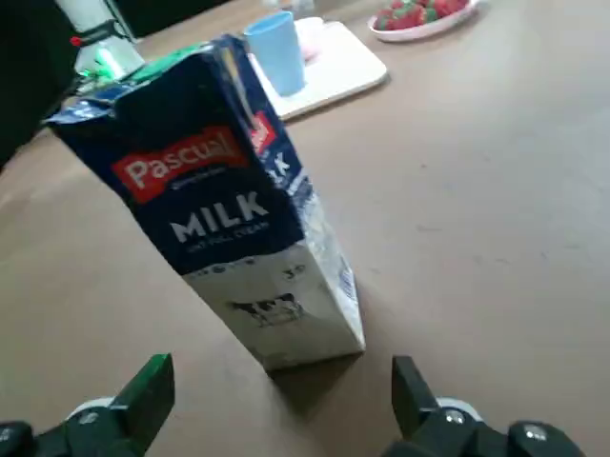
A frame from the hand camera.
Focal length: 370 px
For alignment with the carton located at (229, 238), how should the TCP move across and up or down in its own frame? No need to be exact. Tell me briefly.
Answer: Shift 27 mm left and 48 mm up.
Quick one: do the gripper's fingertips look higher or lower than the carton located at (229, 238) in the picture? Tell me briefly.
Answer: The gripper's fingertips are lower in the picture.
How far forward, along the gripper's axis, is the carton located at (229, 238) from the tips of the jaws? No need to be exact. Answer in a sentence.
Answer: Depth-wise, along the approach, the carton lies in front of the fingers by 22 mm.
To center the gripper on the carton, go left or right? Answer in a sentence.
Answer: In the photo, the carton is found to the left of the gripper.
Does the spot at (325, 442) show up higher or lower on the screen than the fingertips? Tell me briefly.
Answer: The spot at (325, 442) is lower in the photo.
